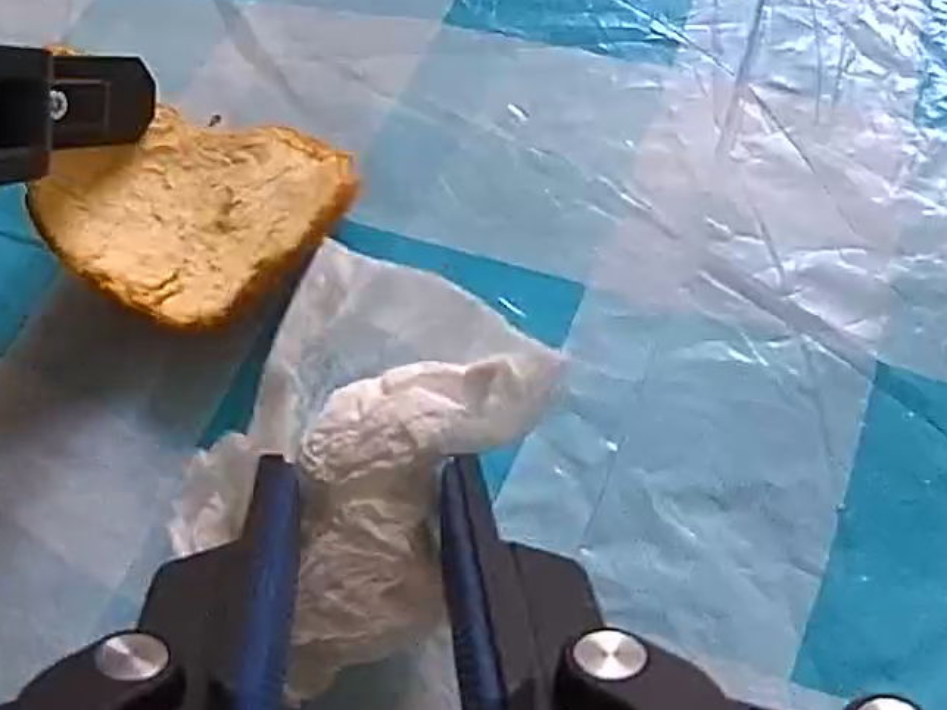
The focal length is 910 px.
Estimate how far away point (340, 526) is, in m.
0.12
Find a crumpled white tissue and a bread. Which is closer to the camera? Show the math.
Crumpled white tissue: pixel (371, 532), depth ≈ 11.8 cm
Bread: pixel (203, 221), depth ≈ 17.5 cm
Compare the depths: 11.8 < 17.5
Closer to the camera: crumpled white tissue
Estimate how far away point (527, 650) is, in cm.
8.0
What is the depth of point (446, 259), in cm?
17.3
